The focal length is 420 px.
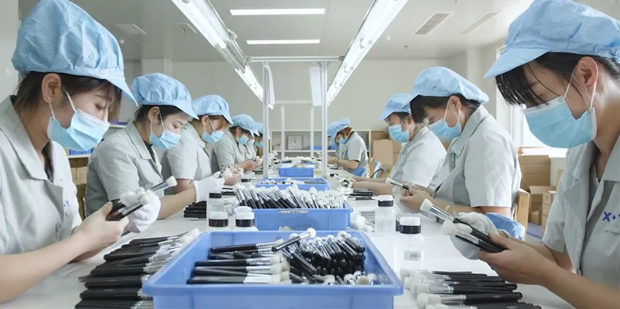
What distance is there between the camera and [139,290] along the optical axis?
0.95m

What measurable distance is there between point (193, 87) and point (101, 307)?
369 inches

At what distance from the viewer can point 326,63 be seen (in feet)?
10.8

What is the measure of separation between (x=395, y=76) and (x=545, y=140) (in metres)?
8.73

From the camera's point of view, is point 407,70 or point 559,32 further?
point 407,70

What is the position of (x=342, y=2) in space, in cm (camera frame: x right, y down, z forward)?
(44, -206, 565)

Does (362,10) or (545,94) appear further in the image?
(362,10)

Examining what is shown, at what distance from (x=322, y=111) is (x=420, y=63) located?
7.01m

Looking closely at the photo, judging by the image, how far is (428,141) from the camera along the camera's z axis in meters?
3.26

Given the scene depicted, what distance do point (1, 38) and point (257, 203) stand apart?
119 inches

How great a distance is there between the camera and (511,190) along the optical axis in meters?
1.96

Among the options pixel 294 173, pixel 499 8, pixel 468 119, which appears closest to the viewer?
pixel 468 119

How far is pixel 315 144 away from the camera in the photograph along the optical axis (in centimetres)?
973

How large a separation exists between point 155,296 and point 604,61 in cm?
119

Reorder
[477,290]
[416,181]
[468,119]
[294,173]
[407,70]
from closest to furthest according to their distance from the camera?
[477,290] < [468,119] < [416,181] < [294,173] < [407,70]

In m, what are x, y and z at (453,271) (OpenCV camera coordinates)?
(0.41, 0.33, 1.19)

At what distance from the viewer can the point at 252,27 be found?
6.84 meters

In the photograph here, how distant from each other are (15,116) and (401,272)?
4.07 feet

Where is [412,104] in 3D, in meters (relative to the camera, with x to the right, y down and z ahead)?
(0.60, -0.29, 2.44)

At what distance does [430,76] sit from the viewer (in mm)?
2219

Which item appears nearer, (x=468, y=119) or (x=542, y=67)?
(x=542, y=67)

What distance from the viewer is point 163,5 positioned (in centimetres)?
580

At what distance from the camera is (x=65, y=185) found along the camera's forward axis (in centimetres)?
148
